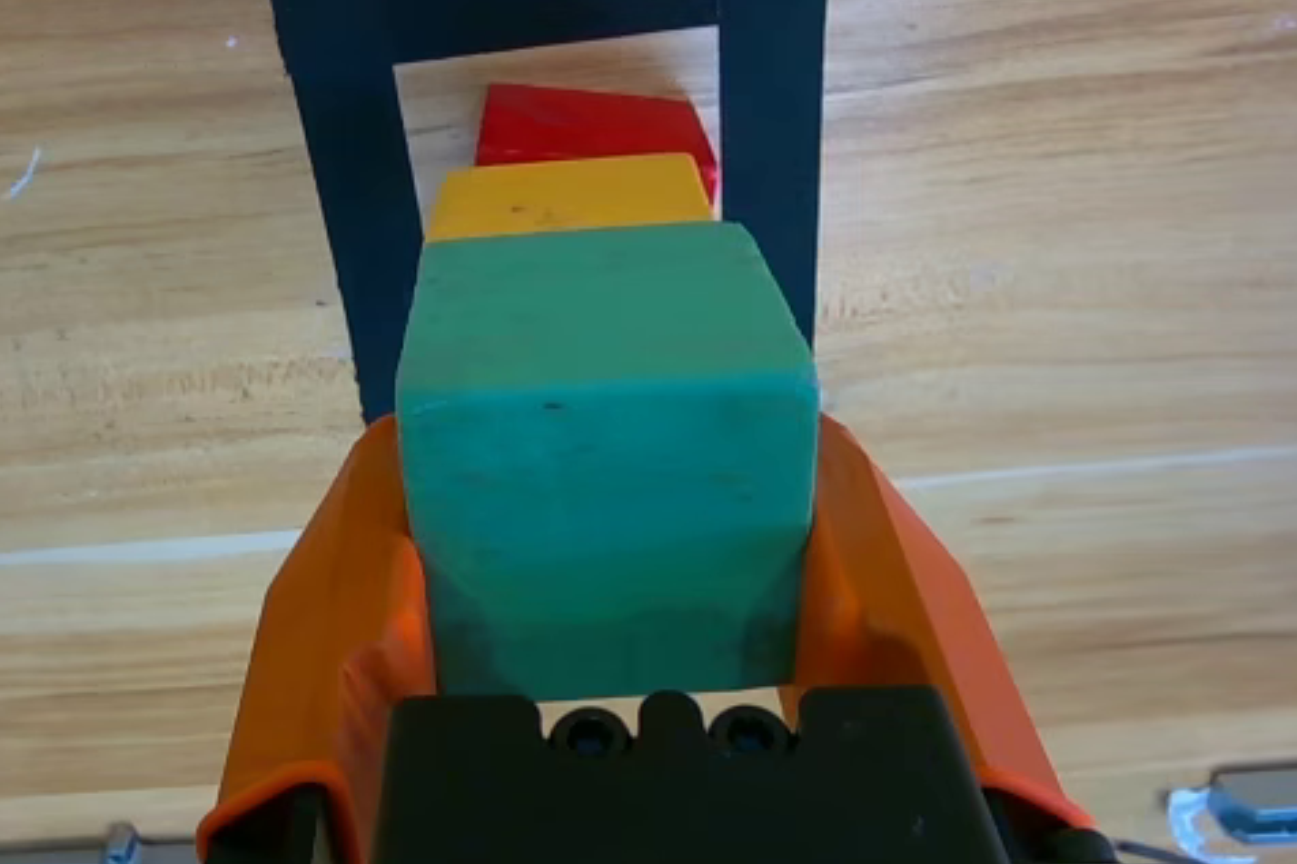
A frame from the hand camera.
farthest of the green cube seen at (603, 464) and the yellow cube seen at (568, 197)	yellow cube
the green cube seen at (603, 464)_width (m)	0.041
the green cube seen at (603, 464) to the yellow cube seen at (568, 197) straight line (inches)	2.4
